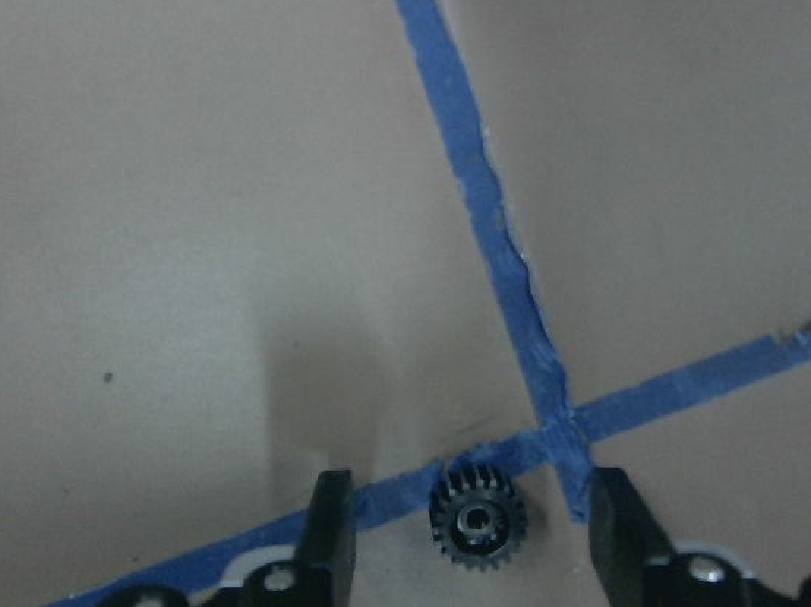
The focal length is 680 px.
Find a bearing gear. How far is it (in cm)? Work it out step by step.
Position in the image: (477, 508)
Opposite edges: (477, 465), (477, 566)
Apparent span = 566 - 465 = 101 px
Physical span ≈ 2.2 cm
Distance = focal length × physical span / apparent span = 680 × 2.2 / 101 = 14.8 cm
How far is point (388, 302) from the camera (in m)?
0.15
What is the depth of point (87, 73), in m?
0.15
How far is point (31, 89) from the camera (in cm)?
14.6
